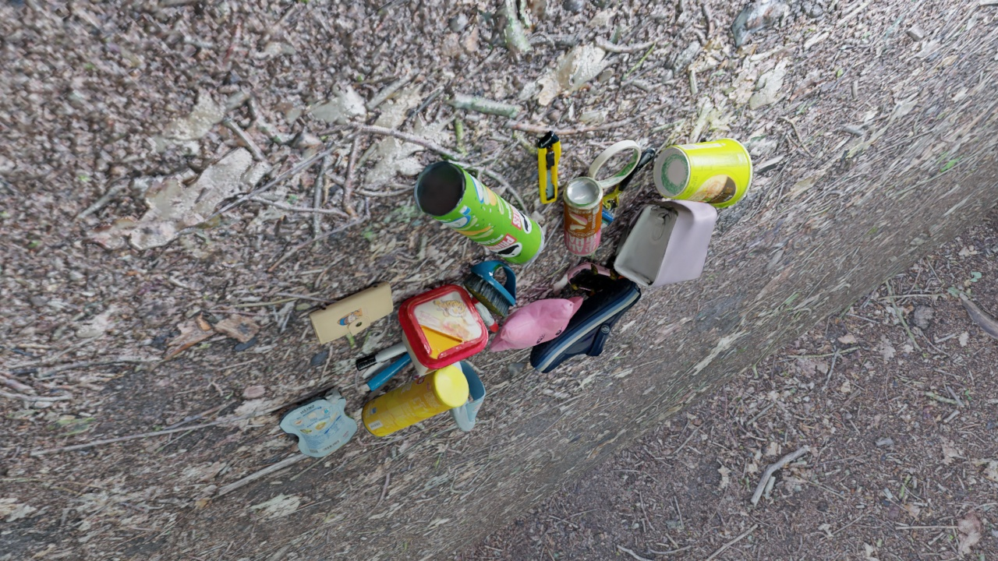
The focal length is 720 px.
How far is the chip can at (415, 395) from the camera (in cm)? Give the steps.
Edges: (362, 421), (466, 381)
Physical size across the view ~ 18.9 cm
Size in the image = sqrt((466 - 362)**2 + (421 - 381)**2) = 111 px
Distance = focal length * physical size / size in the image = 720 * 18.9 / 111 = 122.6 cm
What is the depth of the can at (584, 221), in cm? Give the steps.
Edges: (582, 176), (582, 256)
Physical size across the view ~ 12.2 cm
Size in the image = 256 - 176 = 80 px
Distance = focal length * physical size / size in the image = 720 * 12.2 / 80 = 109.8 cm
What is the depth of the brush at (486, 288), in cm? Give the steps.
Edges: (472, 266), (514, 305)
Physical size across the view ~ 9.0 cm
Size in the image = sqrt((514 - 472)**2 + (305 - 266)**2) = 57 px
Distance = focal length * physical size / size in the image = 720 * 9.0 / 57 = 113.7 cm
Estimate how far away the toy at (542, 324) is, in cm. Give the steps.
Edges: (492, 340), (579, 308)
Physical size across the view ~ 16.7 cm
Size in the image = sqrt((579 - 492)**2 + (340 - 308)**2) = 93 px
Distance = focal length * physical size / size in the image = 720 * 16.7 / 93 = 129.3 cm
